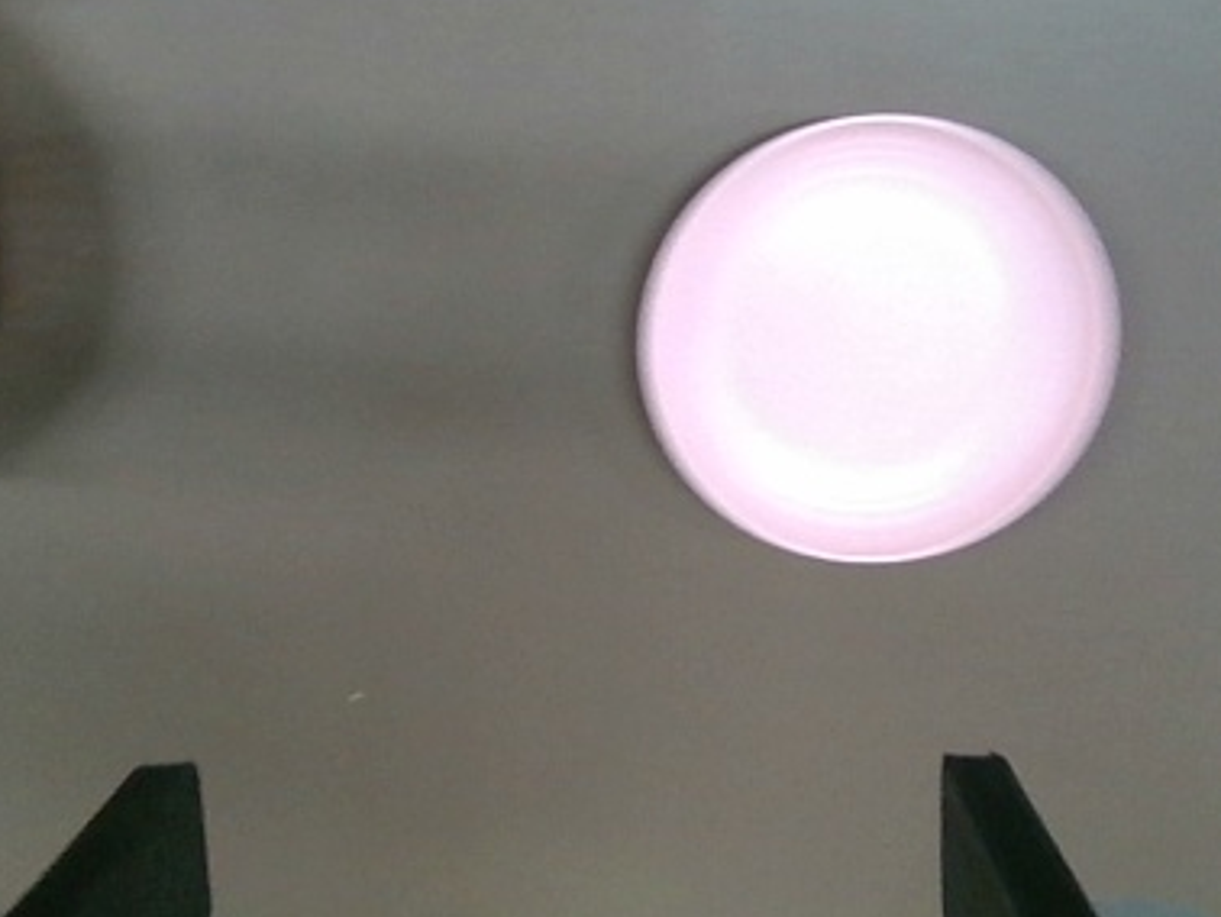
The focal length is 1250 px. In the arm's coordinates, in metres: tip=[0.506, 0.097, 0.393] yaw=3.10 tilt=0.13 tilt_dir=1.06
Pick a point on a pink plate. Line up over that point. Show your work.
Pink plate: at (876, 353)
Going straight down, the gripper lands at: (674, 263)
Gap right in the image ≈ 0.088 m
Gap up in the image ≈ -0.042 m
Image right, in the arm's axes = (cos(yaw), sin(yaw)) = (cos(3.10), sin(3.10)) = (-0.999, 0.042)
Image up, in the arm's axes = (-sin(yaw), cos(yaw)) = (-0.042, -0.999)
Move = gap right × image right + gap up × image up = 0.088 × (-0.999, 0.042) + (-0.042) × (-0.042, -0.999) = (-0.086, 0.046) m
Goal = tip + move = (0.506, 0.097) + (-0.086, 0.046) = (0.420, 0.143) m
Length of the move = √((-0.086)² + 0.046²) = 0.098 m
Already lined up (within 0.02 m)? 0.098 ≥ 0.02, so no
